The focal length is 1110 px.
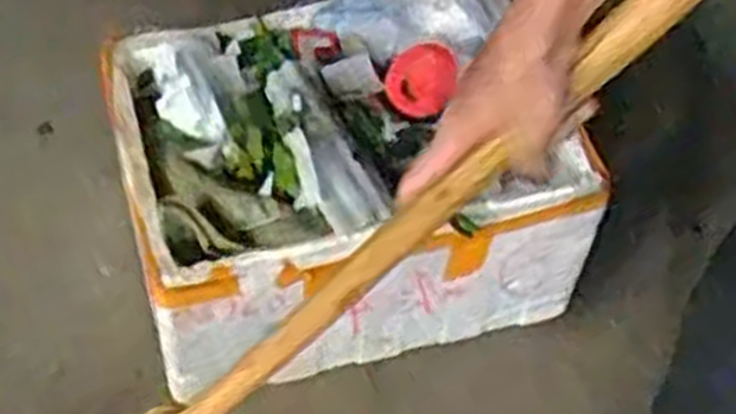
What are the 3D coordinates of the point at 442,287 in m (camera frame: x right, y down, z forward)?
(0.100, 0.108, 1.487)

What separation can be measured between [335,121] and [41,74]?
2.830 ft

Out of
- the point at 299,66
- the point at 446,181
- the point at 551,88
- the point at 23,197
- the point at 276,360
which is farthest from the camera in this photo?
the point at 23,197

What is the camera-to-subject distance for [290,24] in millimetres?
1578

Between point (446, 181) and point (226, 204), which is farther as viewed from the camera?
point (226, 204)

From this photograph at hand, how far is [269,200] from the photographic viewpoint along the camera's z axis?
1345 millimetres

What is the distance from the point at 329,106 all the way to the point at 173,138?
213mm

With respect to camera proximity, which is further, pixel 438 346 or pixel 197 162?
pixel 438 346

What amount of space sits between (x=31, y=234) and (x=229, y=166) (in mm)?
441

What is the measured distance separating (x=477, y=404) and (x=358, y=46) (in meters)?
0.53

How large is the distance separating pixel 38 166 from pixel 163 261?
0.50 metres

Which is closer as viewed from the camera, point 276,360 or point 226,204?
point 276,360

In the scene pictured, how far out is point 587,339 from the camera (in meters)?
1.57

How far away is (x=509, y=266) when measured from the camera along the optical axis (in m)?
1.48

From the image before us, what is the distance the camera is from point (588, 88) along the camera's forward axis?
68.2 centimetres

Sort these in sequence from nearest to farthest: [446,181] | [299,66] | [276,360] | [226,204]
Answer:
[446,181]
[276,360]
[226,204]
[299,66]

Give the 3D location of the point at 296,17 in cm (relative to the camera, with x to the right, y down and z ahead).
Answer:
(-10.3, -27.2, 158.2)

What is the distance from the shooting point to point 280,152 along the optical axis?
1.37 metres

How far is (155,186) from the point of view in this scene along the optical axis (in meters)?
1.35

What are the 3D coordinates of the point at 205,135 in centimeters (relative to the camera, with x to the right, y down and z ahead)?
(-21.5, -9.4, 146.2)

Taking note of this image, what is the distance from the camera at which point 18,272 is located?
5.339ft

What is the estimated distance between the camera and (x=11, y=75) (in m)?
1.99

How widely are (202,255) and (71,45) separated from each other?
86.9 cm
